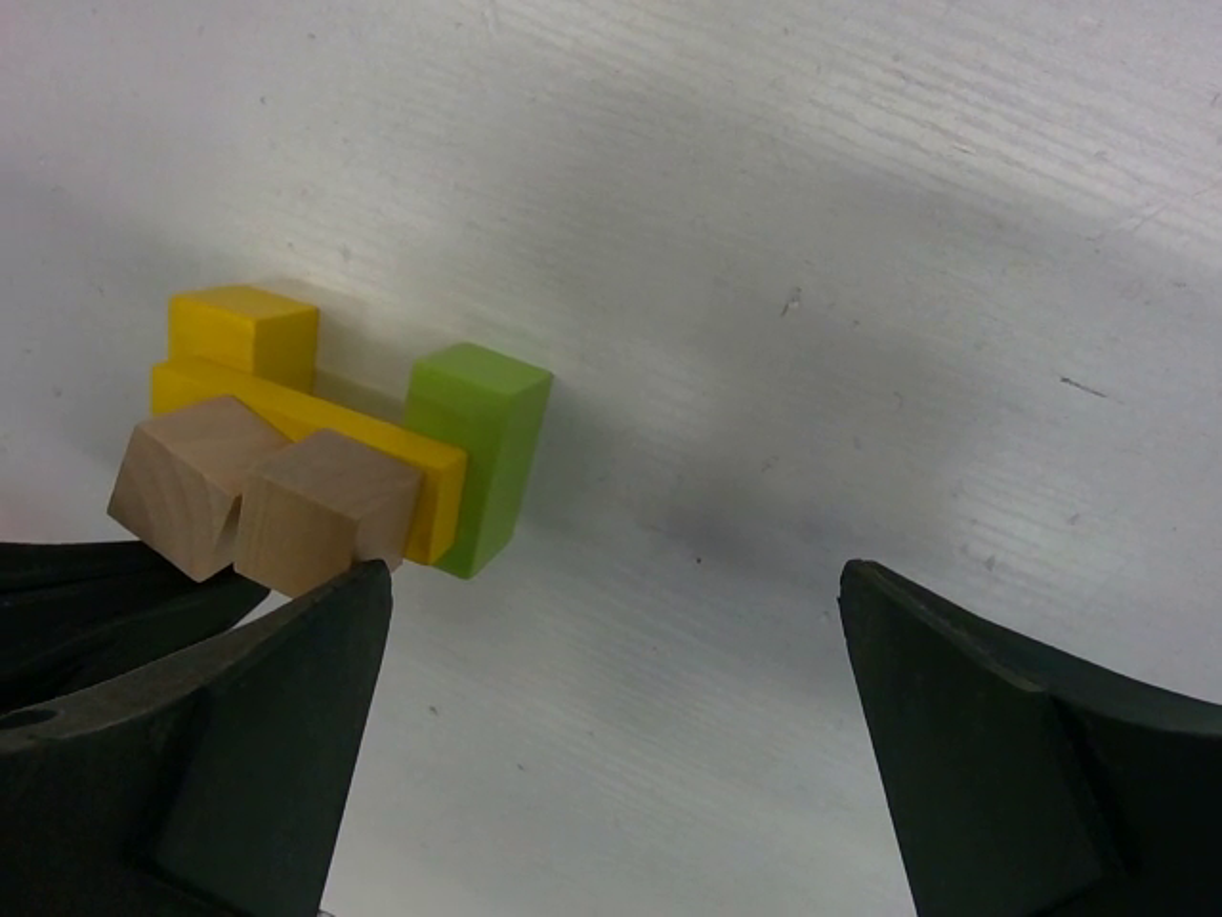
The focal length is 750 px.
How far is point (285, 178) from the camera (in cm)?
18.3
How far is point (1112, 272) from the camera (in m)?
0.14
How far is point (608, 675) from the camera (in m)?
0.21
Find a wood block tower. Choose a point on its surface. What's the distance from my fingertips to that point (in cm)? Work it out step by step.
Where the fingertips would meet: at (619, 561), depth ~ 14.9 cm
Wood block tower: at (325, 440), depth ~ 15.4 cm
Ahead = object depth - fingertip depth = 15.4 - 14.9 = 0.5 cm
Right of the fingertips ~ -6.0 cm
Down from the fingertips ~ -2.4 cm
Total distance = sqrt(ahead**2 + right**2 + down**2) = sqrt(0.5**2 + (-6.0)**2 + (-2.4)**2) = 6.5 cm
